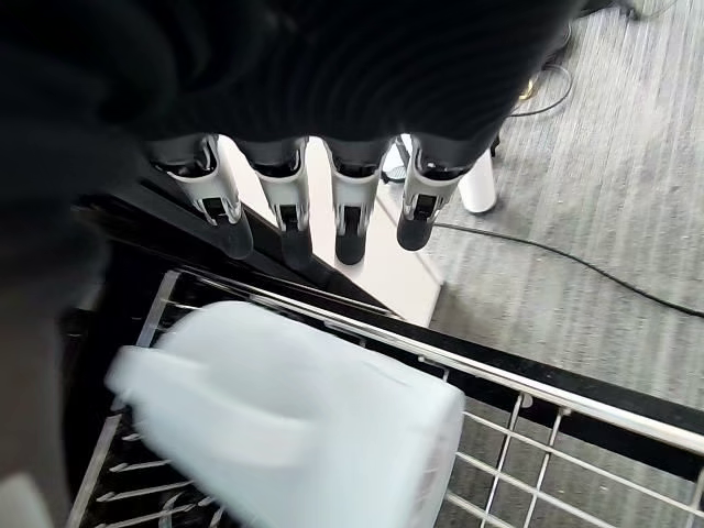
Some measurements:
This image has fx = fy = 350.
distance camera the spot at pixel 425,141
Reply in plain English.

It's 0.071 m away.

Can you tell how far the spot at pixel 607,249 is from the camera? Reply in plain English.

Approximately 0.556 m.

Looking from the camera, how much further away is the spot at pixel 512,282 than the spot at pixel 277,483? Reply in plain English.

0.557 m more distance.

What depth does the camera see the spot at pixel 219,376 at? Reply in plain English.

About 0.085 m from the camera.

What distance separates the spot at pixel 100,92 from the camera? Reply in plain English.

It's roughly 0.052 m from the lens.

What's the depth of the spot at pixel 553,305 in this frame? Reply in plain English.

Around 0.581 m.

